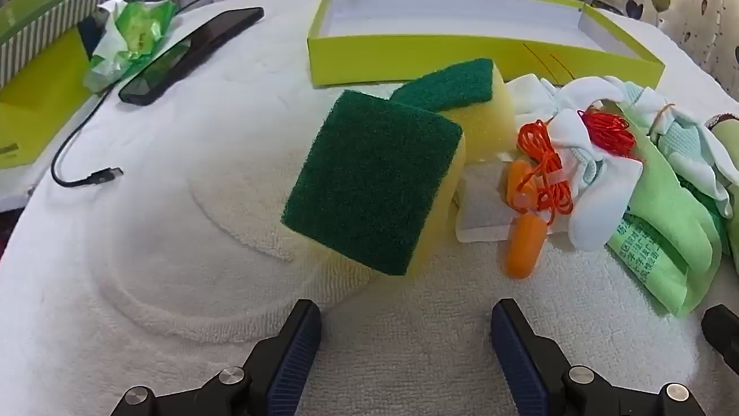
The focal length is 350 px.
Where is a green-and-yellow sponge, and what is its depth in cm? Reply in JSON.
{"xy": [373, 191], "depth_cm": 11.0}
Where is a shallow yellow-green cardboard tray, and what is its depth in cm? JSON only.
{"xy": [348, 58], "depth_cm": 20.3}
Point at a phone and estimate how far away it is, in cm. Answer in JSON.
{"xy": [173, 66], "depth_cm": 23.9}
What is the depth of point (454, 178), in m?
0.121
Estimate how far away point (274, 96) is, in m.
0.212
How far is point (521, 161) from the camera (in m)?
0.139
